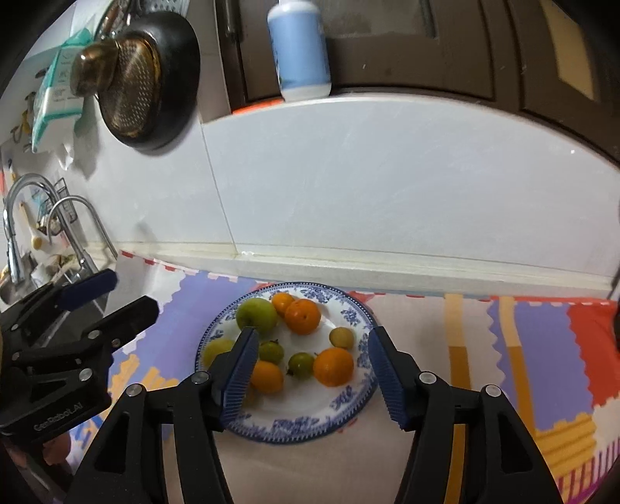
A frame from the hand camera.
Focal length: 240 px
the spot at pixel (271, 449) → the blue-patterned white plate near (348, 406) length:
8.7 centimeters
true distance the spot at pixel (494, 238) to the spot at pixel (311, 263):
24.7 centimeters
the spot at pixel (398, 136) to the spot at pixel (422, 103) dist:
4.5 centimeters
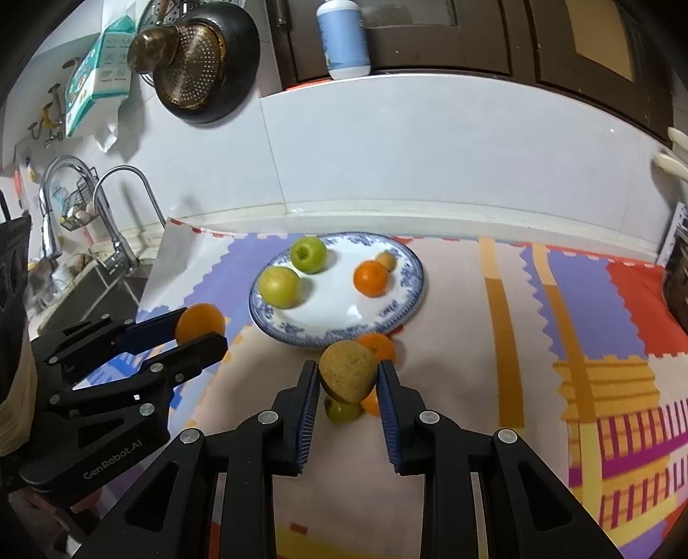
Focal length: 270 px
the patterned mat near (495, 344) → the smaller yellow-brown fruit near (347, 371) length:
19.5 centimeters
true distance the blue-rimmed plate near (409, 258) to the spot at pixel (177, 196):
49.9 centimeters
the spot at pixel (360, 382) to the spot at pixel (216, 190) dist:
48.0 centimeters
